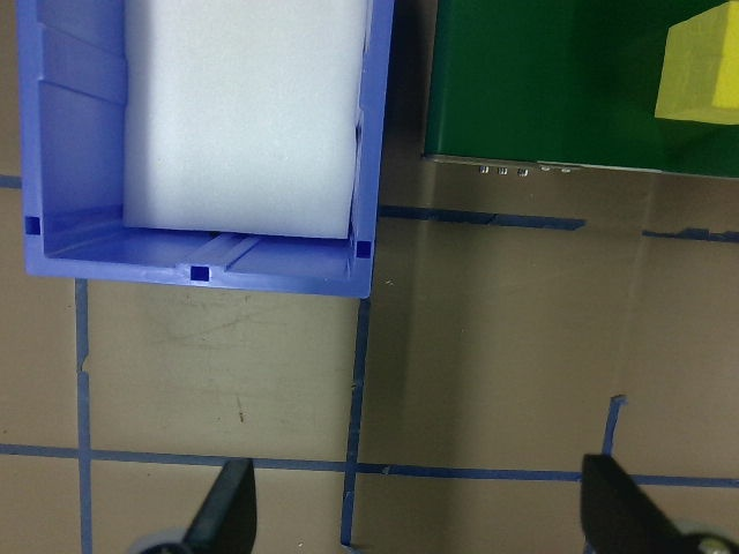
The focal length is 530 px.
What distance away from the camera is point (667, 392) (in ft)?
1.613

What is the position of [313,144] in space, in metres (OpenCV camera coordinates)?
(-0.046, -0.101, 0.406)

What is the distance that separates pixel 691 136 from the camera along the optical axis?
0.374m

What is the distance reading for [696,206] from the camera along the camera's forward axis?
0.457m

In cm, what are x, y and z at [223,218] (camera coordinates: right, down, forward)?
(-11.6, -4.5, 41.1)

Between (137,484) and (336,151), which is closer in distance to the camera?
(336,151)

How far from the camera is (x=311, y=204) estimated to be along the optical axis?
414mm

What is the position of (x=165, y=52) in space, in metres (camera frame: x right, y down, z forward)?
(-0.152, -0.164, 0.389)

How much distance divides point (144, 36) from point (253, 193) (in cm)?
13.4

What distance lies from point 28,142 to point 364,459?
36.5cm

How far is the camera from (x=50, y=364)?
0.468 metres

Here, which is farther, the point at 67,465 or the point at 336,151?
the point at 67,465

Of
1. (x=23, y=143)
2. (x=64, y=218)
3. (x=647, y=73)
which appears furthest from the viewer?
(x=647, y=73)

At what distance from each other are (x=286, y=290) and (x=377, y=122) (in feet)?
0.368

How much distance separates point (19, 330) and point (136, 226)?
160mm

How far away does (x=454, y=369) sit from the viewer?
0.480 m

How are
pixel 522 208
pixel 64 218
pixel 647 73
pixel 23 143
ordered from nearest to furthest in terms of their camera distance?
pixel 23 143, pixel 64 218, pixel 647 73, pixel 522 208

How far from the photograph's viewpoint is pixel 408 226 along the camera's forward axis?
453 mm

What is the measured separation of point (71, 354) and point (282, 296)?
0.193 metres

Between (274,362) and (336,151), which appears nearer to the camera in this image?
(336,151)

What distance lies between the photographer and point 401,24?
0.421 meters

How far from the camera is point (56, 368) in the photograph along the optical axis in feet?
1.538

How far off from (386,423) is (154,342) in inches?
8.59
